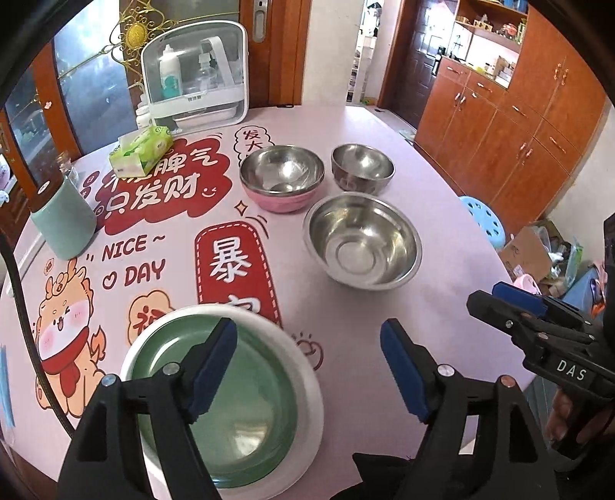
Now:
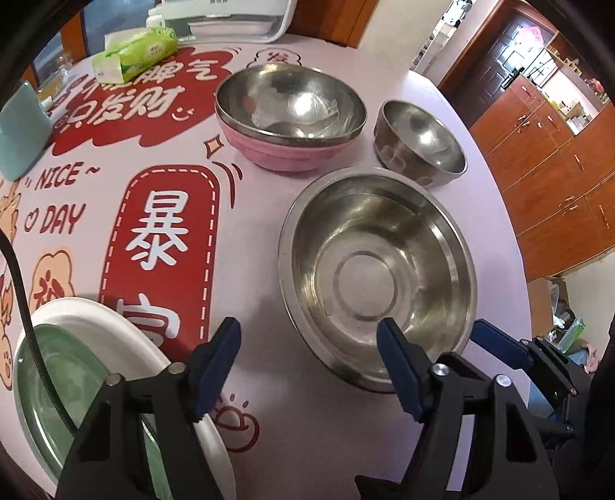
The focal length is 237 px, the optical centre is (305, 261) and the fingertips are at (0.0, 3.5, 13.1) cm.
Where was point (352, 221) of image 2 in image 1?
[335, 226]
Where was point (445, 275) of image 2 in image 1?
[397, 234]
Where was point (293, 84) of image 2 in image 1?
[278, 158]
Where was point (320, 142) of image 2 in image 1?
[305, 190]
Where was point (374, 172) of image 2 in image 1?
[338, 195]
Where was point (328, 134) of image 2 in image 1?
[307, 184]
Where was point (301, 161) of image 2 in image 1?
[299, 202]
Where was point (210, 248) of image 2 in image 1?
[264, 260]
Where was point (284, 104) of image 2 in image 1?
[276, 172]
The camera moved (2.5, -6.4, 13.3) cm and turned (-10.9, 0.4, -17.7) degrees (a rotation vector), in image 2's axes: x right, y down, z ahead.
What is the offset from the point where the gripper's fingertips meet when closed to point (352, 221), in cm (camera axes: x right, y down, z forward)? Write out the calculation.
Match in image 1: (335, 226)
Lens distortion: small
Corrected for the turn = (335, 226) rotated by (10.9, -0.4, 17.7) degrees = (351, 190)
Shift in y = 190 - 221 = -31 px
Pixels from centre = 190 - 261 = -71 px
Depth = (focal length × move down - pixels from centre × move ahead) / shift = (237 × (-6.4) - (-71) × 13.3) / (-31) = (-1516.8 - (-944.3)) / (-31) = -572.5 / (-31) = 18.5 cm
Right of the camera = (x - centre x) × depth / focal length = (352 - 305) × 18.5 / 237 = 3.7 cm
Down from the camera = (y - centre y) × depth / focal length = (221 - 261) × 18.5 / 237 = -3.1 cm
Offset = (right, down, depth) - fingertips = (3.7, -3.1, 18.5) - (0.0, 3.5, 13.1) = (3.7, -6.6, 5.4) cm
If I closed now, would that point be between the fingertips? no
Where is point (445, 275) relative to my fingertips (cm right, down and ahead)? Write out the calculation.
Match in image 1: (397, 234)
Lens distortion: noticeable, but triangulation still works here
Corrected for the turn = (397, 234) rotated by (10.9, -0.4, 17.7) degrees = (409, 218)
Shift in y = 218 - 275 = -57 px
Pixels from centre = 218 - 261 = -43 px
Depth = (focal length × move down - pixels from centre × move ahead) / shift = (237 × (-6.4) - (-43) × 13.3) / (-57) = (-1516.8 - (-571.9)) / (-57) = -944.9 / (-57) = 16.6 cm
Right of the camera ≈ 11.2 cm
Down from the camera ≈ 1.1 cm
Offset = (right, down, depth) - fingertips = (11.2, 1.1, 16.6) - (0.0, 3.5, 13.1) = (11.2, -2.4, 3.5) cm
If I closed now, would that point be between the fingertips? no
